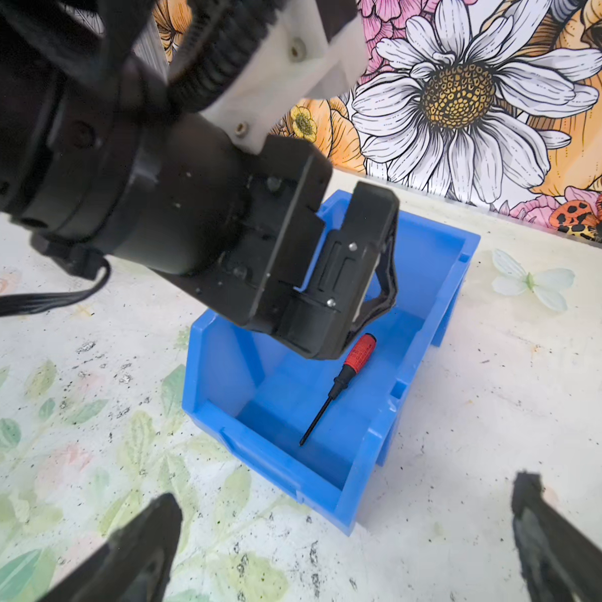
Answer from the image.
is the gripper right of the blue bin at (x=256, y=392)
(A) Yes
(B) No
(A) Yes
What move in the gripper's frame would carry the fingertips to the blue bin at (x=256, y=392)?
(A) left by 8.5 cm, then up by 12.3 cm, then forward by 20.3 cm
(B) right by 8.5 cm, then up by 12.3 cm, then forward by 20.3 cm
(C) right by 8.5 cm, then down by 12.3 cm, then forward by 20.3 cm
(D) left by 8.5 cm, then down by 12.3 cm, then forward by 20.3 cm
(D) left by 8.5 cm, then down by 12.3 cm, then forward by 20.3 cm
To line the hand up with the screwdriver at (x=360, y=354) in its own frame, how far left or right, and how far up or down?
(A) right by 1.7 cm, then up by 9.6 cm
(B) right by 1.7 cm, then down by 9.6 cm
(B) right by 1.7 cm, then down by 9.6 cm
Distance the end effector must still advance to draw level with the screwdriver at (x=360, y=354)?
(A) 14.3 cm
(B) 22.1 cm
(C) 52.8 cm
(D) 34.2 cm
(B) 22.1 cm
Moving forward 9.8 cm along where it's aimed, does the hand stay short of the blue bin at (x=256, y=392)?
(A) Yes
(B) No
(A) Yes
